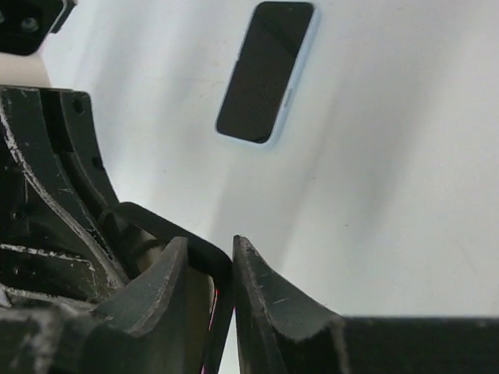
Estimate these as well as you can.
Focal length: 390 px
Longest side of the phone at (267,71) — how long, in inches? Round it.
around 6 inches
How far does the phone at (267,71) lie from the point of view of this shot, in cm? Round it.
Maybe 39 centimetres.
